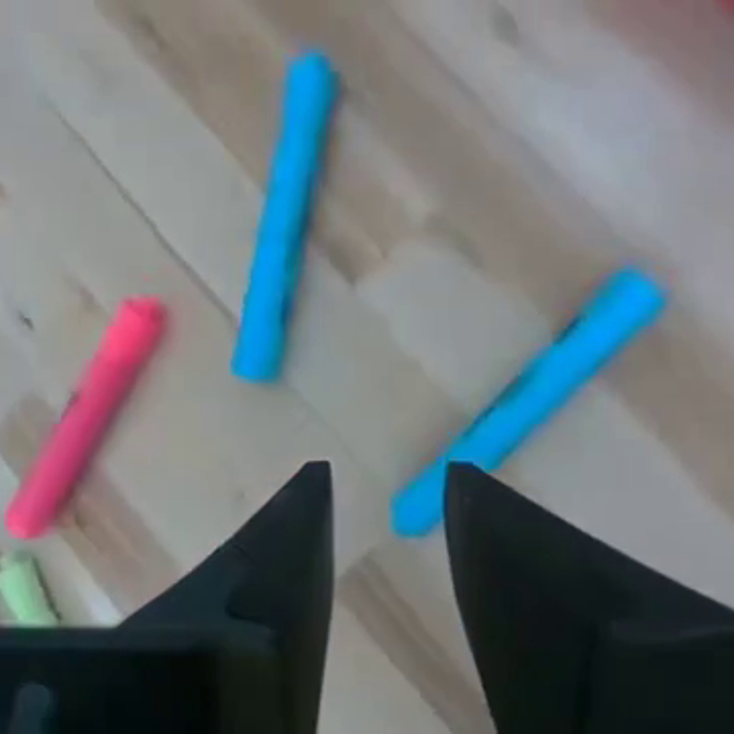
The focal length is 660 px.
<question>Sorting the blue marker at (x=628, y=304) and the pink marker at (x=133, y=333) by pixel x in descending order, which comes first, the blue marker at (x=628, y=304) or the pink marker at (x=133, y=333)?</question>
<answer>The blue marker.</answer>
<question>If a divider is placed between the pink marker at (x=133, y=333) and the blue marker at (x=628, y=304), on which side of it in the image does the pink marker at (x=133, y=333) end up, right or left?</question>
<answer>Left.</answer>
